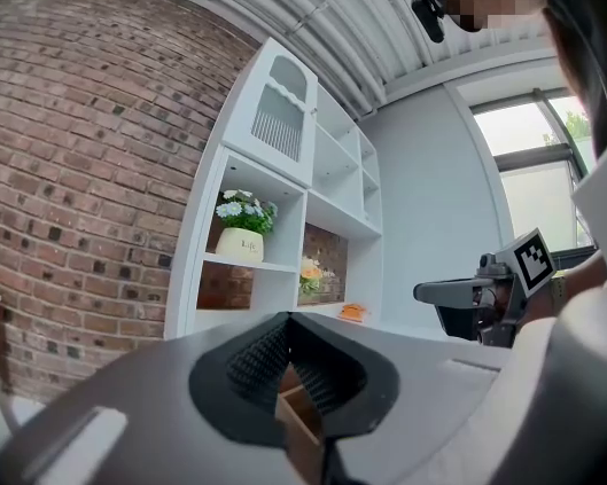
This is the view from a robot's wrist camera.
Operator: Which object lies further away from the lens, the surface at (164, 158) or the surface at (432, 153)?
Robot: the surface at (432, 153)
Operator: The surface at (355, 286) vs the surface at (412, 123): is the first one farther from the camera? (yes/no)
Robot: no
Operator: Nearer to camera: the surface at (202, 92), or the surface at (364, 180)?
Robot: the surface at (202, 92)
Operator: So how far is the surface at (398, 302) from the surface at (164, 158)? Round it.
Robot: 153 centimetres
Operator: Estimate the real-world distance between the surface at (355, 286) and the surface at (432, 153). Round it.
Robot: 122 centimetres
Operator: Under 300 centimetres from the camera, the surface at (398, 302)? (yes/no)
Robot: yes
